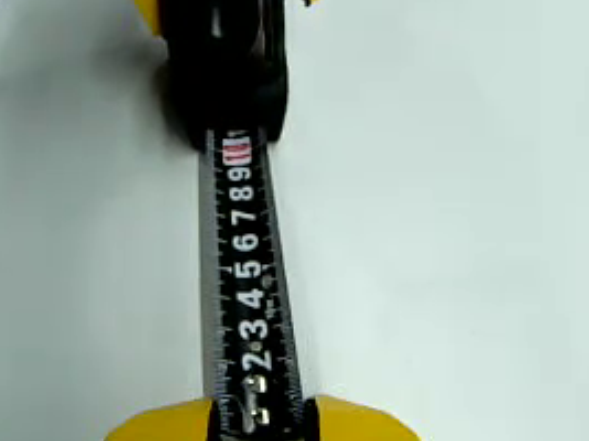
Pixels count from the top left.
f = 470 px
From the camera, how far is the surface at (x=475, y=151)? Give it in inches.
7.1 inches
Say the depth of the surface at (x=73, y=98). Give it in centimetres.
20.0 centimetres
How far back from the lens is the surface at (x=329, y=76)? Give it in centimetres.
20.6 centimetres
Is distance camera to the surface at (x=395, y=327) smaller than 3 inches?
No
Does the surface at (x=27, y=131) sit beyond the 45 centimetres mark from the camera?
No
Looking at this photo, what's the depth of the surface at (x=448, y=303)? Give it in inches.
5.8 inches
